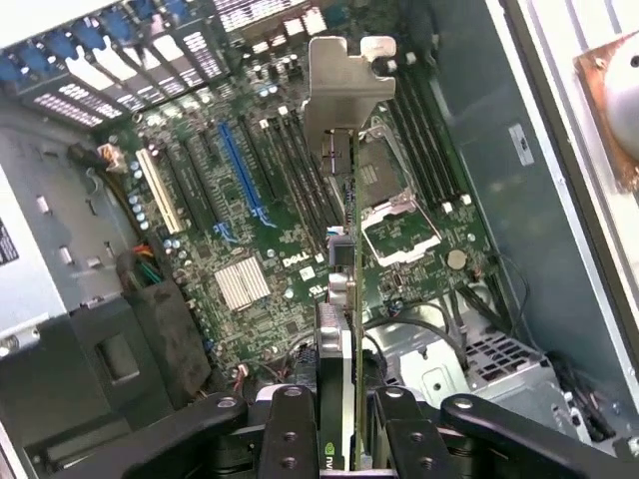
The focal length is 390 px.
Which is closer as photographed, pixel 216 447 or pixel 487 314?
pixel 216 447

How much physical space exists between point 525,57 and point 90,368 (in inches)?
13.47

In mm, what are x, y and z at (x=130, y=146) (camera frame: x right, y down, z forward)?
(-187, -97, 388)

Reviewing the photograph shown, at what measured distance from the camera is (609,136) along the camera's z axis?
0.416m

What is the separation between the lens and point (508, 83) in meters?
0.261

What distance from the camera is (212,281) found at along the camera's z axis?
396 mm

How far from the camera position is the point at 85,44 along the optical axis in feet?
0.889

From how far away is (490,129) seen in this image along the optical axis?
318 mm

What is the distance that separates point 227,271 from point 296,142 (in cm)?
14.6

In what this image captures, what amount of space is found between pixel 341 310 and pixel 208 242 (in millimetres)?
271

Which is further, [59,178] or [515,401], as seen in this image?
[515,401]

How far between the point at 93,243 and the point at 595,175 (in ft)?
1.650

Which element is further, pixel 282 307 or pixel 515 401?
pixel 282 307

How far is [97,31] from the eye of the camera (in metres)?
0.265

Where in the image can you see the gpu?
(337, 319)

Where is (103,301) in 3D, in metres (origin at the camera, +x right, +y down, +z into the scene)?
(-0.156, 0.042, 0.283)

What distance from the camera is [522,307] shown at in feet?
1.248

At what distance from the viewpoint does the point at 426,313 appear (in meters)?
0.414
